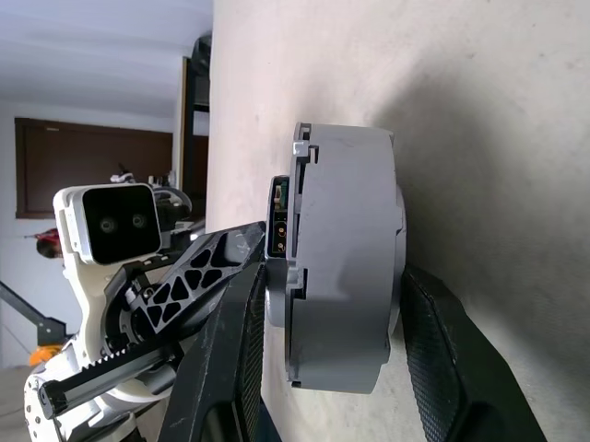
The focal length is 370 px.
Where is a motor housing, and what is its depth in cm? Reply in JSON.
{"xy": [347, 249], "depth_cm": 8.2}
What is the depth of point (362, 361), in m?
0.09
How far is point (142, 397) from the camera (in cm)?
16.3
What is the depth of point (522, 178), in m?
0.09
